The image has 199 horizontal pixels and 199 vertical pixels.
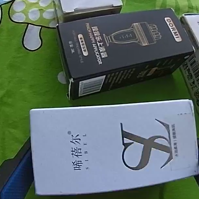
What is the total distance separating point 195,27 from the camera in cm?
13.0

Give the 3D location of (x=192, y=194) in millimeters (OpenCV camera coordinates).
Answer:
(67, 72, 126)

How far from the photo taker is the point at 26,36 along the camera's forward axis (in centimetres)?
14.8

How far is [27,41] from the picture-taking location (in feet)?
0.481

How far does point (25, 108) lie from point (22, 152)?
0.045m

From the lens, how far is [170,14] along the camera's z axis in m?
0.124

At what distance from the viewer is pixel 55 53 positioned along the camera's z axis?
0.148 m

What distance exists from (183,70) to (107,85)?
2.67 inches

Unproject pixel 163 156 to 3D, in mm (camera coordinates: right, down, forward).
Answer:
(31, 28, 92)

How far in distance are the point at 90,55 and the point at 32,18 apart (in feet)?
0.267

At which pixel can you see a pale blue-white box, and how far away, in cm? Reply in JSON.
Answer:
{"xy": [114, 145], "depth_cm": 9.1}

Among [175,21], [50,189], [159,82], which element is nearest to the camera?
[50,189]

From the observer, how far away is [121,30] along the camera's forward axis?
11.5 cm

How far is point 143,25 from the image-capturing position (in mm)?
118

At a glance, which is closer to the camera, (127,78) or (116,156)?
(116,156)

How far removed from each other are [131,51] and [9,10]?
4.51 inches

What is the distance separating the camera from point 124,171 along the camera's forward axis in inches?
3.51

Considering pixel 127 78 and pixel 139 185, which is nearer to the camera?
pixel 139 185

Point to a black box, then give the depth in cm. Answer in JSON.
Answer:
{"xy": [124, 51], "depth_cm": 11.1}
